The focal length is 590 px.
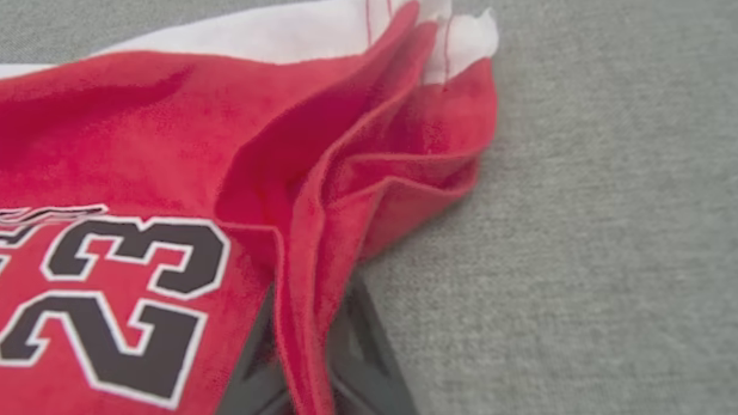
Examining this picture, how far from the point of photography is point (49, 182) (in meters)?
0.12

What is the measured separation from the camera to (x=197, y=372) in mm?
85

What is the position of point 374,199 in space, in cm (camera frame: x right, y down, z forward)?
(0.1, -0.1, 9.8)

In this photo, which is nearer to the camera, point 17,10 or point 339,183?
point 339,183

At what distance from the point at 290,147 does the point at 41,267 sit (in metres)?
0.05

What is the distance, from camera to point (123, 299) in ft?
0.30

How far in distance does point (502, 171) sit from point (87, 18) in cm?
15.6

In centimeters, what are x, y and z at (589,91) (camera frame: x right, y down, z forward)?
(4.7, -2.5, 13.2)

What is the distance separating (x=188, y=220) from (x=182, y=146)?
0.02 m

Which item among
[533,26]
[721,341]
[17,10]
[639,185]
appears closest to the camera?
[721,341]

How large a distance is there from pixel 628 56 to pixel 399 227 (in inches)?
2.76

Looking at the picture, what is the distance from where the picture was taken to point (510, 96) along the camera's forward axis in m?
0.14

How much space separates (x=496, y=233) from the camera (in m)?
0.11

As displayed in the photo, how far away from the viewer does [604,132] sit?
123 millimetres

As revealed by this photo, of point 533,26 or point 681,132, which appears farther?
point 533,26

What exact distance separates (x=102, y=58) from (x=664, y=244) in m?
0.12

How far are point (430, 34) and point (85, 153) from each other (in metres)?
0.08

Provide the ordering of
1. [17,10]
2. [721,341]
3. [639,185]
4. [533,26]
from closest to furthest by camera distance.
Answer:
[721,341] → [639,185] → [533,26] → [17,10]

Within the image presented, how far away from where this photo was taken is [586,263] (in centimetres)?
10.3

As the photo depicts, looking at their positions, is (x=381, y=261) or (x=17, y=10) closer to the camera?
(x=381, y=261)

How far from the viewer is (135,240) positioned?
10.3cm

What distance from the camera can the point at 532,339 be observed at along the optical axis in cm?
9.5

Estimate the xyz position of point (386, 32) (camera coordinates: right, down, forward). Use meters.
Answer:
(0.003, -0.035, 0.119)
